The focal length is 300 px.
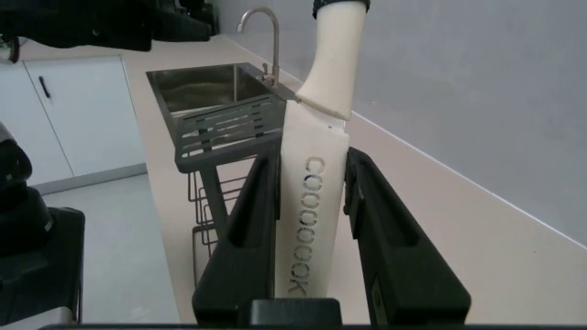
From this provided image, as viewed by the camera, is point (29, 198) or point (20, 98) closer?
point (29, 198)

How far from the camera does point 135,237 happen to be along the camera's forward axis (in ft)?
4.586

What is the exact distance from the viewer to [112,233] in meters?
1.425

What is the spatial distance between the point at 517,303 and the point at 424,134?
42.1cm

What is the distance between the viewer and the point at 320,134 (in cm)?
11.0

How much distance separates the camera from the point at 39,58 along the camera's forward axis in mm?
1307

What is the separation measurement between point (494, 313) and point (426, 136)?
430mm

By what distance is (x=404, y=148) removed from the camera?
649 mm

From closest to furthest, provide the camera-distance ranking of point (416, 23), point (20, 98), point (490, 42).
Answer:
point (490, 42)
point (416, 23)
point (20, 98)

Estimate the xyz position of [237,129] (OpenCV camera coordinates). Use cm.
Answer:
(-5.7, -3.8, 31.2)

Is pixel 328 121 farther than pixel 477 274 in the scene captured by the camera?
No

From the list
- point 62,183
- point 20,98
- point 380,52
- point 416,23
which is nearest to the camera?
point 416,23

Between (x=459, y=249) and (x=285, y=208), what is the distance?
1.299ft

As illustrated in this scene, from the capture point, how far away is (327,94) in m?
0.107

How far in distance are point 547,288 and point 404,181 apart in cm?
24.7

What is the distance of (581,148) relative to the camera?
446mm

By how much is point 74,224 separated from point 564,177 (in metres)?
0.775

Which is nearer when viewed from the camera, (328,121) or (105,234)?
(328,121)

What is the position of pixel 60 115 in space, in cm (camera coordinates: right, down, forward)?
(-111.5, -24.2, 143.6)

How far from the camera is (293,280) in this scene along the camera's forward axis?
132 millimetres

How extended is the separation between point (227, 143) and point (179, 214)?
0.258m

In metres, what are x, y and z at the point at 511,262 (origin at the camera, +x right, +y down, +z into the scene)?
(0.294, 0.130, 0.400)

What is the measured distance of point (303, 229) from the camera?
122 mm
